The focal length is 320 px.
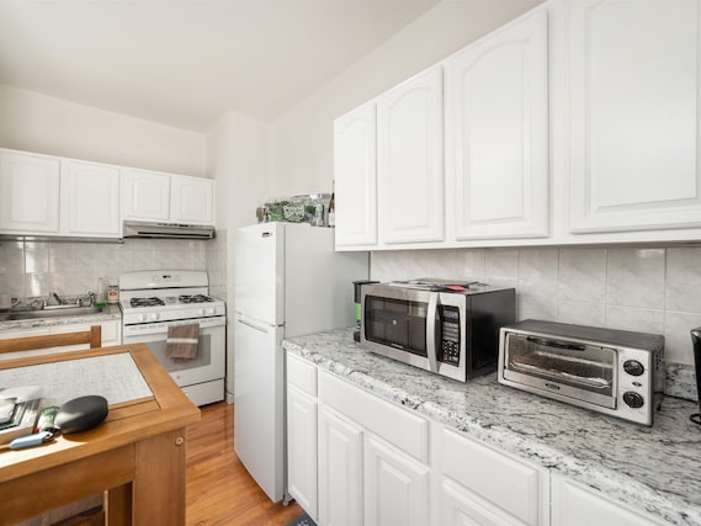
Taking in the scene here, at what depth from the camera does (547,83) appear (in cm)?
108

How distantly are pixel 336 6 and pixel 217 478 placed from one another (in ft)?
9.36

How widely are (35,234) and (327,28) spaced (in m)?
2.65

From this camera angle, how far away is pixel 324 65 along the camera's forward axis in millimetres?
2369

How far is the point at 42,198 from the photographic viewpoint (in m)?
2.52

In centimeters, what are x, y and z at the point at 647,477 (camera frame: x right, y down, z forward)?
(62, 45, 69)

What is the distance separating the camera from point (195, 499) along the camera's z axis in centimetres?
180

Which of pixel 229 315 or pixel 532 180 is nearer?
pixel 532 180

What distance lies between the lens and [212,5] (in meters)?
1.77

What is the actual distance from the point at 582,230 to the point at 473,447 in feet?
2.39

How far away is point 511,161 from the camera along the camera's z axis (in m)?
1.17

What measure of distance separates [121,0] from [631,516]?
9.40ft

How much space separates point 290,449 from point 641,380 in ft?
5.02

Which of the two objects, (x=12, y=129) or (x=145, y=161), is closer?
(x=12, y=129)

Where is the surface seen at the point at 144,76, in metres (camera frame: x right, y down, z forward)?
(-1.58, -1.43, 2.47)

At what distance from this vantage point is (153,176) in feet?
9.82

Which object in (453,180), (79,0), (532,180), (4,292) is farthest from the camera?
(4,292)

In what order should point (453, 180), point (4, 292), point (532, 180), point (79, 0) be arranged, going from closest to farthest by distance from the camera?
point (532, 180)
point (453, 180)
point (79, 0)
point (4, 292)

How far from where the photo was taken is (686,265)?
1.07m

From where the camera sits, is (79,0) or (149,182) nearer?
(79,0)

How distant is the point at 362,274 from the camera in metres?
2.13

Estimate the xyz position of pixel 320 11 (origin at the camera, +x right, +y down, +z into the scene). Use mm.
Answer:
(-168, -1420, 1834)

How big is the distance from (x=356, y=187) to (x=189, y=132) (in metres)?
2.71
